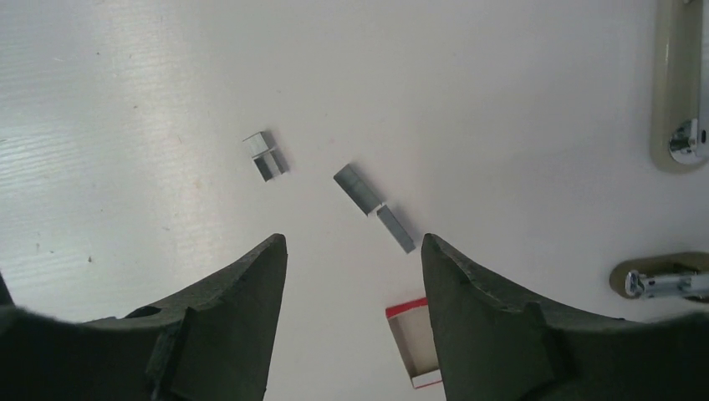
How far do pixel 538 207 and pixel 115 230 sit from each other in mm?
297

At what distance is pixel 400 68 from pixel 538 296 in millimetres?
176

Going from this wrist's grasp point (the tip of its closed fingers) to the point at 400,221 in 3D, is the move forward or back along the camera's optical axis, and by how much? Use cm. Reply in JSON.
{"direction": "forward", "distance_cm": 10.1}

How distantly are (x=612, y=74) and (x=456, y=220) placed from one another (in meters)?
0.134

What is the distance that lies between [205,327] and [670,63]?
0.292 metres

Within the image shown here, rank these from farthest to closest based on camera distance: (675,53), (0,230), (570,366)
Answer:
(0,230), (675,53), (570,366)

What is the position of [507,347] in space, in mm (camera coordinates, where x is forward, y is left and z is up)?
(66, -28, -27)

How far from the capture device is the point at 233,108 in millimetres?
231

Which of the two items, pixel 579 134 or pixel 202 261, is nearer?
pixel 579 134

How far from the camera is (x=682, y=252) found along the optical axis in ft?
0.833

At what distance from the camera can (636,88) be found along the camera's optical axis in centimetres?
22.7

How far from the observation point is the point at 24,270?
10.28 inches

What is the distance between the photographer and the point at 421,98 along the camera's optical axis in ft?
0.752

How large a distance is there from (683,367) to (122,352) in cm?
6.3

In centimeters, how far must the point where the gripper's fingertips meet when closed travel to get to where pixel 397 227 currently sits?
9.9

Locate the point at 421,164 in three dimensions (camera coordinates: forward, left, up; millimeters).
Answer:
(240, -43, 24)

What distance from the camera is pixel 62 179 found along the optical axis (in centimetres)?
24.4

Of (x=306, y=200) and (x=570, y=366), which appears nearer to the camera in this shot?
(x=570, y=366)

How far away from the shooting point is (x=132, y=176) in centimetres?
24.3

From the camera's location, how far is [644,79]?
0.740 ft

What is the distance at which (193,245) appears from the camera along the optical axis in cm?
25.5

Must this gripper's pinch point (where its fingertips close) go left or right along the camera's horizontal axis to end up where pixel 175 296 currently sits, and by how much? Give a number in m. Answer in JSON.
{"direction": "left", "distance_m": 0.042}

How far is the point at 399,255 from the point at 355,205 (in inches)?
1.88

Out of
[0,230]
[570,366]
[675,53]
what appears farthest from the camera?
[0,230]

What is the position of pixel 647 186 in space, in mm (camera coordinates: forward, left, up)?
(242, -197, 10)

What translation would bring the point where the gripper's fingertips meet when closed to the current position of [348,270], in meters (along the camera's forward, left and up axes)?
(0.110, 0.005, -0.033)
